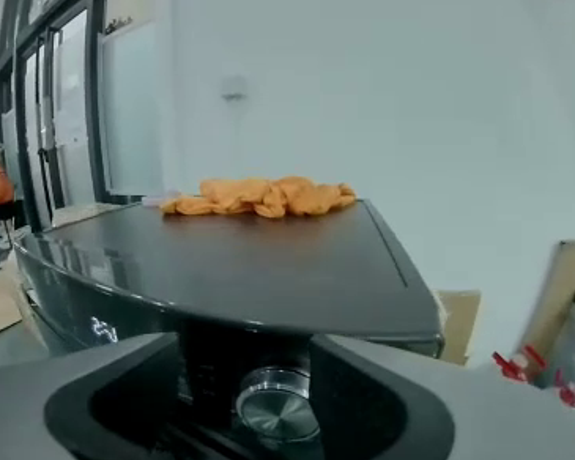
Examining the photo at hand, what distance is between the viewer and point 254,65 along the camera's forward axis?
31.55 inches

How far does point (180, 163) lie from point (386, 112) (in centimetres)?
86.2

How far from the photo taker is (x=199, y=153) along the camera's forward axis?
95.1 centimetres

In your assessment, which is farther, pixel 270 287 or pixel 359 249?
pixel 359 249

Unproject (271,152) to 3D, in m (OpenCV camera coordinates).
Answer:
(-0.056, -0.302, 0.894)

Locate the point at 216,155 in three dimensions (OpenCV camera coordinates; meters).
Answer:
(-0.291, -0.316, 0.939)

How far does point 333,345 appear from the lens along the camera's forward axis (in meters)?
0.094

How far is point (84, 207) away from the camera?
4.423ft

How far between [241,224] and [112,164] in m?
1.749

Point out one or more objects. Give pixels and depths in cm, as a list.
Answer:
- silver dial (278, 411): 14.9 cm

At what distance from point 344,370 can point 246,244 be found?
23.2 cm

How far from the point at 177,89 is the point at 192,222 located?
845mm

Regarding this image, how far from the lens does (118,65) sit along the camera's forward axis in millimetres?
1234

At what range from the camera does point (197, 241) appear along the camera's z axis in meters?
0.307

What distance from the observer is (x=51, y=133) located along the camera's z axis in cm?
150.3

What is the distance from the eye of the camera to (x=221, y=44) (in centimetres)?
79.2

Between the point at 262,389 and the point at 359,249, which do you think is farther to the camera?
the point at 359,249

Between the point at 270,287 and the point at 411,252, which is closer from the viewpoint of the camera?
the point at 270,287
